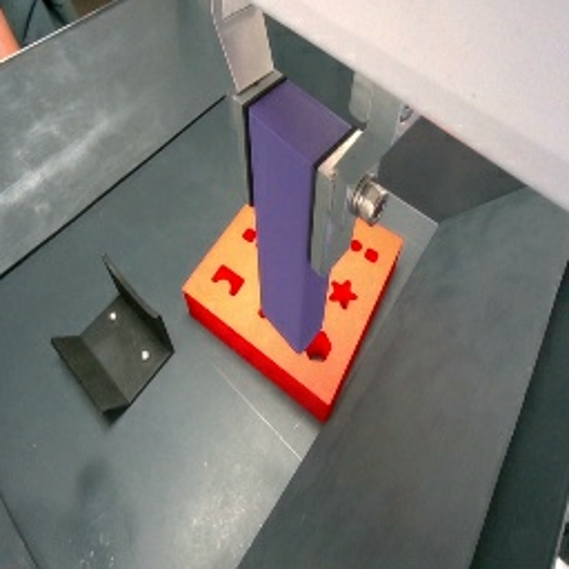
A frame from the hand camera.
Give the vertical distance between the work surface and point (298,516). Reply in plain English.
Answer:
Its height is 4.1cm.
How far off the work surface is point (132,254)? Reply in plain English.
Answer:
Its height is 0.0cm.
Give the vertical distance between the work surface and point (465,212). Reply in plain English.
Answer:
Its height is 3.6cm.
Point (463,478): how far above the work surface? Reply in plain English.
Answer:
It's 14.8cm up.
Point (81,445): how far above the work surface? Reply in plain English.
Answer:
Its height is 0.0cm.
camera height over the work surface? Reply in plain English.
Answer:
It's 43.4cm up.
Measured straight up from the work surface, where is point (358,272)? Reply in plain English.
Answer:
It's 5.0cm up.
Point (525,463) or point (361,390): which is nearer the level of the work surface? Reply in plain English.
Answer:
It's point (361,390).
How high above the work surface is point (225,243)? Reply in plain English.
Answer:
It's 5.0cm up.
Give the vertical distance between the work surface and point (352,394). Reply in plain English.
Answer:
It's 2.3cm up.
